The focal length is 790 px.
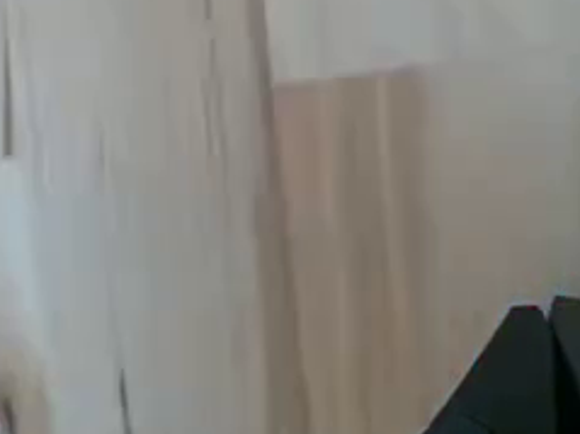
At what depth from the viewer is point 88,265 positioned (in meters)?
0.130

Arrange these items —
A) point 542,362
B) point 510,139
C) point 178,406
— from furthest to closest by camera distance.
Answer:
point 178,406 → point 510,139 → point 542,362

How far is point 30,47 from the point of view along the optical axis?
12.9 centimetres

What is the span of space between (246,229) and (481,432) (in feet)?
0.197

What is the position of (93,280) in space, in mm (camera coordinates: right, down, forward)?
(-29, 10, 130)

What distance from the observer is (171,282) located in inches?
4.94

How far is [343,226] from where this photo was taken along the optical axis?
0.115 m

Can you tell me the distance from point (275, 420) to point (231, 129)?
4.4cm

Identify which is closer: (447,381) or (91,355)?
(447,381)

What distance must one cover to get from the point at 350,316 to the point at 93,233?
4.2 centimetres

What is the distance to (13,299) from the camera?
136 mm

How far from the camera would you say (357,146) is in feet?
0.369

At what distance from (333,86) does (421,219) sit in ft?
0.074

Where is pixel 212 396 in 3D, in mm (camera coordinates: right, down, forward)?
(-11, 27, 125)

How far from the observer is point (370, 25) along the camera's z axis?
0.110 meters

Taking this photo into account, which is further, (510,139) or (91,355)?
(91,355)

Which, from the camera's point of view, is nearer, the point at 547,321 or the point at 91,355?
the point at 547,321

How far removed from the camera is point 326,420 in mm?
119

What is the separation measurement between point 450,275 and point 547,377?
32 millimetres

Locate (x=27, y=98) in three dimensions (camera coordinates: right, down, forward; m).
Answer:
(-0.039, -0.018, 0.130)

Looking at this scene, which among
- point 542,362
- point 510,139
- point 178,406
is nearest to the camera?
point 542,362

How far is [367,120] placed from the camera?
0.111 meters
